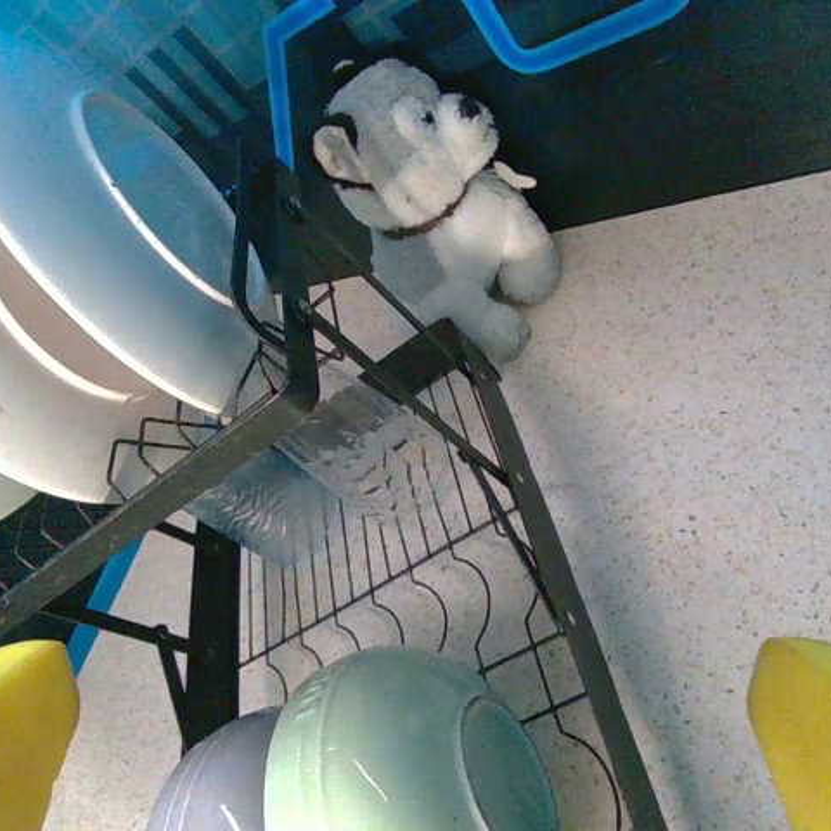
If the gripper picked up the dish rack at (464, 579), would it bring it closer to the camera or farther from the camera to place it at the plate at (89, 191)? Closer.
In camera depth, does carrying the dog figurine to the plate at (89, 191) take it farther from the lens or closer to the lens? Closer.
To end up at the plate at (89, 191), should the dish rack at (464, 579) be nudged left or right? Left.
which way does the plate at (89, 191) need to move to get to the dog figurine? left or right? Right.
